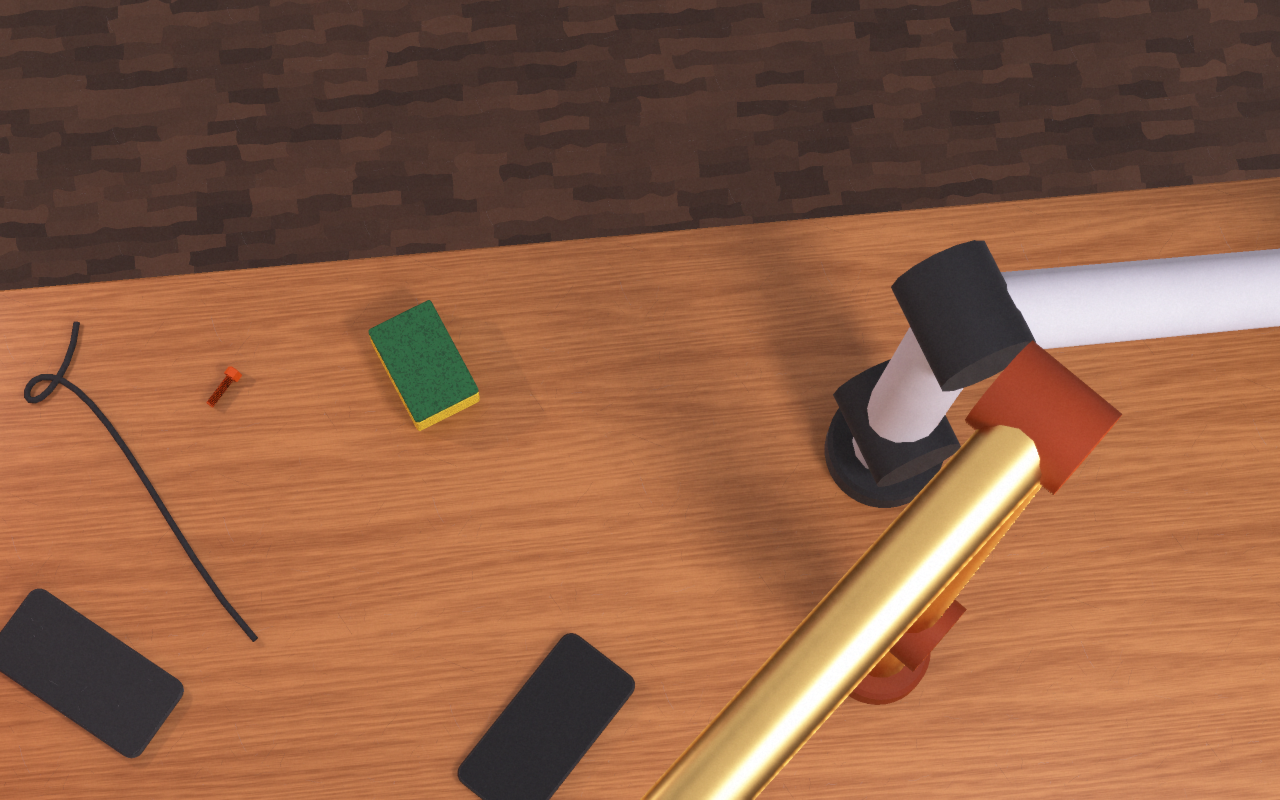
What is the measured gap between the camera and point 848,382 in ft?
6.715

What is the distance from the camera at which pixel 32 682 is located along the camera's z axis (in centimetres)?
208.5

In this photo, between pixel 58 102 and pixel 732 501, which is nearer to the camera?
pixel 732 501

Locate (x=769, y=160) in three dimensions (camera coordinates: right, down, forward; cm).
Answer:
(16.1, -29.9, 314.3)

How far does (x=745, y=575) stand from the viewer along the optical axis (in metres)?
2.132

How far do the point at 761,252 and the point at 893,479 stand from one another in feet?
0.864

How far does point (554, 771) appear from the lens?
2.075 meters

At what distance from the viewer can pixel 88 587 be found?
211.6cm

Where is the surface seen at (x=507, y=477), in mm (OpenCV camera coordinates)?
(-113, 66, 2150)

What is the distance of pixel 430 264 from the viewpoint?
2200 millimetres

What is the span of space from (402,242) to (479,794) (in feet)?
3.828

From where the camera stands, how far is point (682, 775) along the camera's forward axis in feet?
4.803

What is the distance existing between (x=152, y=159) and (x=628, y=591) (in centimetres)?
124.9

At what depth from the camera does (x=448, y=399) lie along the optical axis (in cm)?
213.2

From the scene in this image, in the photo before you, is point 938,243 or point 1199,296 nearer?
point 1199,296

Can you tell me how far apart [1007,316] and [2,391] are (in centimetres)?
89.1
